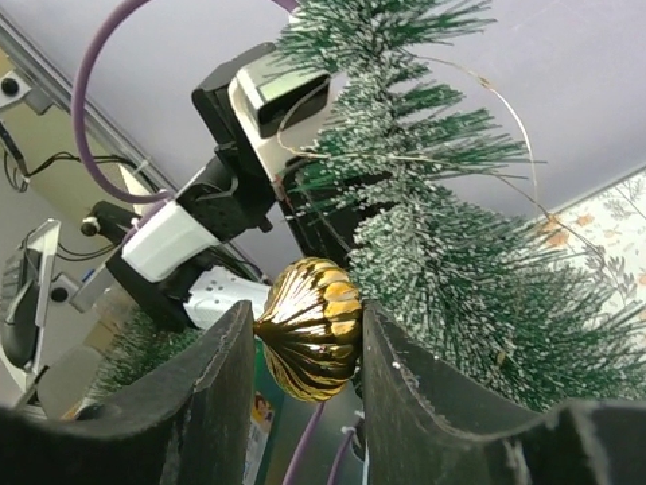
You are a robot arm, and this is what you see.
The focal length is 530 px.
> Which is at less depth: point <521, 241> or point <147, 310>? Return JSON.
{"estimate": "point <521, 241>"}
> Taking 60 mm as the threshold, is point <443, 379> beyond it from the camera? Return JSON.
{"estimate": true}
> Am I right that point <361, 357> is closer to the camera than point <400, 167>, or not? Return JSON.
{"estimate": true}
> what depth is point <259, 301> at
(in mm) Roughly is fine. Return JSON.
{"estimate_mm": 574}
> Find the depth of point <50, 243>. (in mm) Roughly is fine. Return JSON.
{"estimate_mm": 608}
